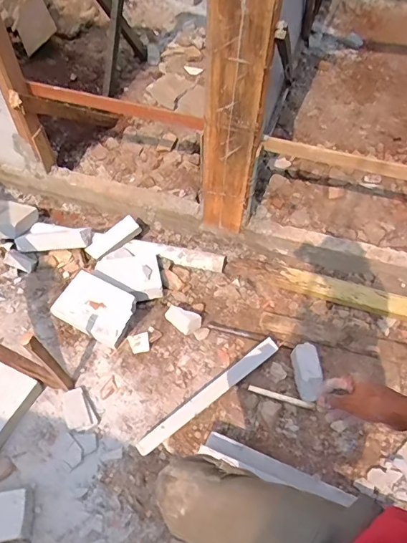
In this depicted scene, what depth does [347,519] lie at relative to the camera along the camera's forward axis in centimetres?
50.9

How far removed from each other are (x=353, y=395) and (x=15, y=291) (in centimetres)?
152.1

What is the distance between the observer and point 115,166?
85.03 inches

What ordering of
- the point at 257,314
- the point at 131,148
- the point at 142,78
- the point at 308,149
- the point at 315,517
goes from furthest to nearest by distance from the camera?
the point at 142,78, the point at 131,148, the point at 257,314, the point at 308,149, the point at 315,517

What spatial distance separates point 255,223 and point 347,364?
0.703m

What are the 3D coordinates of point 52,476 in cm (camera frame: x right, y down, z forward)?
(-47.1, 63.9, 133.3)

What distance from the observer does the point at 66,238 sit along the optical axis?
6.366 ft

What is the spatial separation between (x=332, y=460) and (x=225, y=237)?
101.5 cm

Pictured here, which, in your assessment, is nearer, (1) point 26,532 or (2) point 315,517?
(2) point 315,517

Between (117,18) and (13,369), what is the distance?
5.822 feet

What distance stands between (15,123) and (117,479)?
1.409 m

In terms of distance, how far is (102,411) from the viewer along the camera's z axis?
1.456 meters

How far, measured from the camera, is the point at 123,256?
193.2 cm

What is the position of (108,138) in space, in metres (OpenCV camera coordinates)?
(-0.508, -0.711, 2.283)

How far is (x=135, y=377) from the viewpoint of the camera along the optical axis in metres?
1.524

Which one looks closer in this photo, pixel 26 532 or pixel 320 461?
pixel 26 532

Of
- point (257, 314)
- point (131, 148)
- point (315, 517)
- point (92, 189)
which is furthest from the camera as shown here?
point (131, 148)

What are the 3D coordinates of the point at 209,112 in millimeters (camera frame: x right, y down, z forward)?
(20, -534, 1431)

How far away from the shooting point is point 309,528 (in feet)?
1.717

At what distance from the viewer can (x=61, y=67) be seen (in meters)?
2.542

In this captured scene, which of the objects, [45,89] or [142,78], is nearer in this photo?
[45,89]

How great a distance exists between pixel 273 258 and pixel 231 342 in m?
0.516

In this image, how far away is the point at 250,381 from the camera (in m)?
1.533
